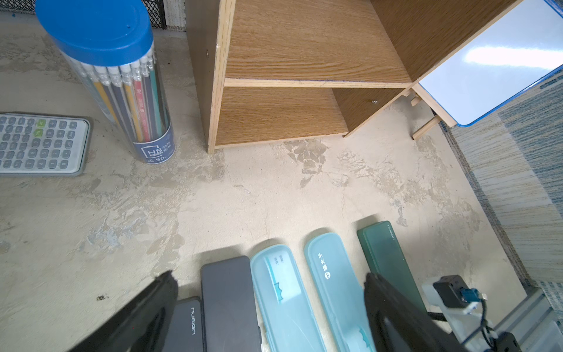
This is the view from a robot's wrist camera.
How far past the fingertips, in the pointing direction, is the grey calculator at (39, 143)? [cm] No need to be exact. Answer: About 19 centimetres along the axis.
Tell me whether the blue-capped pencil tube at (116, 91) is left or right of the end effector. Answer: I'd say left.
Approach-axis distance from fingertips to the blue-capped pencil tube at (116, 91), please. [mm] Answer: 119 millimetres from the fingertips.
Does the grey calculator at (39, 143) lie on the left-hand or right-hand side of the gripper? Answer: left
